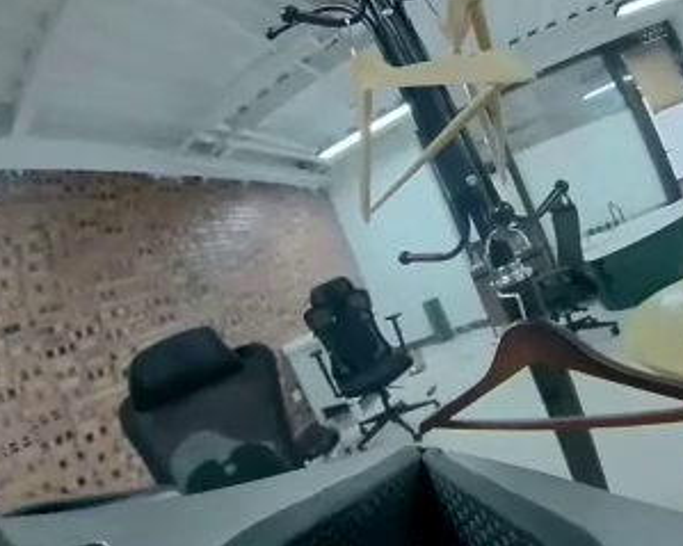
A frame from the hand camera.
Distance from camera to the point at 579,174: does it exceed 3 m? Yes or no?
=> Yes.
At what distance from the camera does the point at 261,174 appear in metres? Roughly is fine. Reply in plain English.
=> Roughly 6.4 m from the viewpoint.
Estimate the camera's range to the point at 293,113. Give it in metres. Roughly is fine. Reply in plain English.
=> Estimated at 5.8 m.
The point at 220,469 and the point at 101,311: which of them is farther from the lens? Reply in plain English.
=> The point at 101,311 is deeper.
Can you estimate how far the point at 293,113 is from the point at 629,140 in metres? Roughly is fine. Reply in plain English.
=> About 6.5 m apart.
What depth would a depth sensor at the camera report for the point at 629,140 in metres? Roughly is fine. Reply in plain English.
=> Somewhere near 5.3 m.
